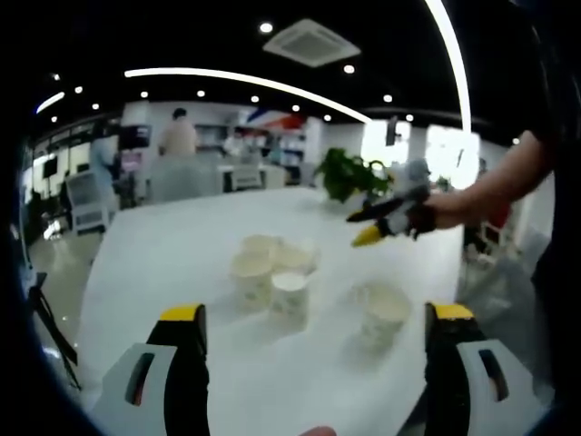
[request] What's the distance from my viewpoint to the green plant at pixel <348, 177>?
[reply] 83.7 cm.
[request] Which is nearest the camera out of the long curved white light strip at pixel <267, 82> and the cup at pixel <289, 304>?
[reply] The cup.
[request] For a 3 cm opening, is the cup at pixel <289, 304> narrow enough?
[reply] No.
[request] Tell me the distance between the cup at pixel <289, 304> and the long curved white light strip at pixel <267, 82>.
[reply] 410.7 cm.
